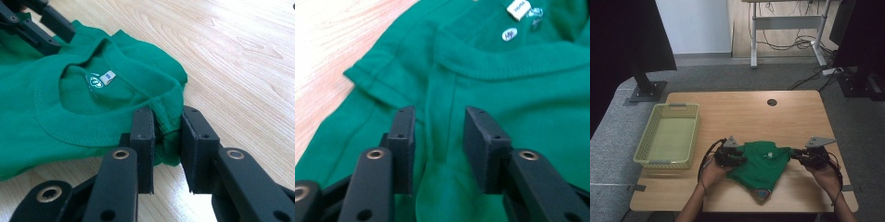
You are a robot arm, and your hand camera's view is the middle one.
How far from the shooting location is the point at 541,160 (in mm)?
75

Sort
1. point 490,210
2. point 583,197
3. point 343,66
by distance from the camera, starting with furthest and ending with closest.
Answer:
point 343,66 > point 490,210 > point 583,197

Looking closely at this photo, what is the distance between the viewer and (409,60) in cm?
18.8

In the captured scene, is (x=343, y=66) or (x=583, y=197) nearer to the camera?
(x=583, y=197)

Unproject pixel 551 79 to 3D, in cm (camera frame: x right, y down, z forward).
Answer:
(10.1, -3.0, 19.6)

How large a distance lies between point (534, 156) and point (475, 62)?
13.4 centimetres

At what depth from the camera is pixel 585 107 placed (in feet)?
0.605

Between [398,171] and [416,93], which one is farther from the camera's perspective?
[416,93]

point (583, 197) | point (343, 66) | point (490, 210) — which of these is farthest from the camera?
point (343, 66)

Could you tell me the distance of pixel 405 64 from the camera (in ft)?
0.616

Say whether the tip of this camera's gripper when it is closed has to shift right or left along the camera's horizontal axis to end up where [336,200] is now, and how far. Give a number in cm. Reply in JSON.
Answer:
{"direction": "left", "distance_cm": 3.6}

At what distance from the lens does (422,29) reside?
0.672 feet

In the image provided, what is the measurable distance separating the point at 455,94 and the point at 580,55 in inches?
5.30

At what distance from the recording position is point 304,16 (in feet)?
0.640

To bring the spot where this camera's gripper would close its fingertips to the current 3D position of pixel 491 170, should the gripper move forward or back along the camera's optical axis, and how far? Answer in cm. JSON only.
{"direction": "back", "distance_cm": 3.1}

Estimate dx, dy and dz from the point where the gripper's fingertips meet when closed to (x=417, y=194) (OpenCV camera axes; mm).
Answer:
(-14, 47, 15)

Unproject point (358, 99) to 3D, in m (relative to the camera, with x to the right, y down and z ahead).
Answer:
(-0.072, -0.010, 0.167)

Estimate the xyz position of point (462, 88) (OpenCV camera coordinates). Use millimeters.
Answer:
(18, -21, 186)

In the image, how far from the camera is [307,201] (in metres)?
0.054

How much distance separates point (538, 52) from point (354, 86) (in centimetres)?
18.1

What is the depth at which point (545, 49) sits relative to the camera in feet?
0.693

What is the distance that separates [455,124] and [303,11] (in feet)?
0.651

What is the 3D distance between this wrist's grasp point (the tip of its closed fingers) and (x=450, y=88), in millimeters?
76

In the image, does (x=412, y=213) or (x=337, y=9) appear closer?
(x=412, y=213)

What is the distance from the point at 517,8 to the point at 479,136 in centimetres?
20.2

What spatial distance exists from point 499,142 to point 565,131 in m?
0.121

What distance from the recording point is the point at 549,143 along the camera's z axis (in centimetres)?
17.0
